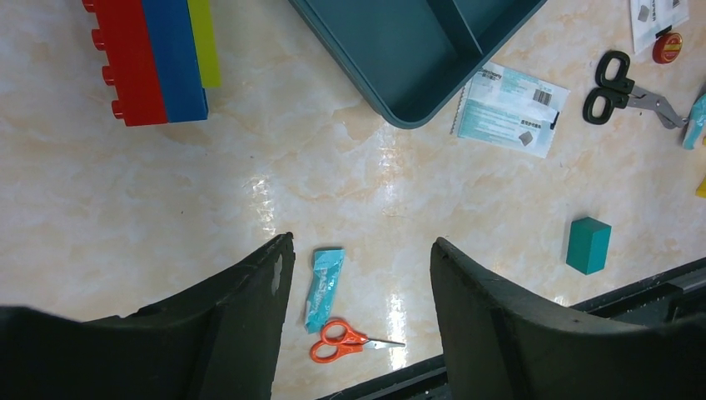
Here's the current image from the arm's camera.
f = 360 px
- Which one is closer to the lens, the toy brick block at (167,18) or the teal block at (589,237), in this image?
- the toy brick block
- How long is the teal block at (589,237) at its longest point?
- 5.6 cm
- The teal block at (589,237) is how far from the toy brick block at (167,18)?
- 38.2 cm
